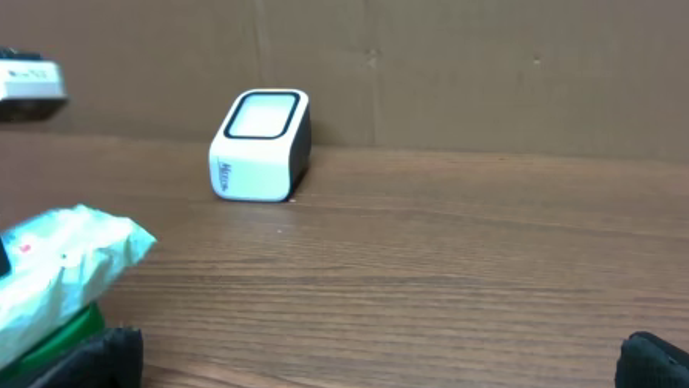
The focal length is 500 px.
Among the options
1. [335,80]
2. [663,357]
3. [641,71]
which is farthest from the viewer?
[335,80]

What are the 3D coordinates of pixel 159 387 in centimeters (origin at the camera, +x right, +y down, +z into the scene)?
(-11.6, 12.3, 33.1)

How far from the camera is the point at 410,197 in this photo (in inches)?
20.50

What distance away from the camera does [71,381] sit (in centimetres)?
8.0

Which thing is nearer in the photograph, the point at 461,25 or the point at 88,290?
the point at 88,290

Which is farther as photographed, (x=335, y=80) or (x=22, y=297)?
(x=335, y=80)

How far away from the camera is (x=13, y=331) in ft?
0.800

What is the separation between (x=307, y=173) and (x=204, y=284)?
21.1cm

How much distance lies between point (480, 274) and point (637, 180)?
24.7cm

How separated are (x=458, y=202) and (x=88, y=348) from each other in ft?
1.474

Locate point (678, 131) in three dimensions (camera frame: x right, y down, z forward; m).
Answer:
(0.375, -0.070, 0.528)

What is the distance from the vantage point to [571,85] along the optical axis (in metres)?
0.542

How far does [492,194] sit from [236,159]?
0.874ft

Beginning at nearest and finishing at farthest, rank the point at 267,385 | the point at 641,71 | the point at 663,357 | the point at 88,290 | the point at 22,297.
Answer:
1. the point at 663,357
2. the point at 22,297
3. the point at 88,290
4. the point at 267,385
5. the point at 641,71

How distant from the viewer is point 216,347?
35.7 cm

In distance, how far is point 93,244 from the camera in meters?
0.276

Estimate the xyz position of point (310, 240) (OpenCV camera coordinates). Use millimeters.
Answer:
(-30, 43, 466)

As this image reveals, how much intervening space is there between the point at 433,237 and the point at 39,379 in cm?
39.8

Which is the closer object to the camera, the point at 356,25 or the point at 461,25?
the point at 461,25

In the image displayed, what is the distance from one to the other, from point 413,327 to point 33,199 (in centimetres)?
47.4

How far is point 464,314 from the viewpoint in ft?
1.186

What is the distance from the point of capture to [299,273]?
1.391 feet

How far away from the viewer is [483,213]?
0.483 meters
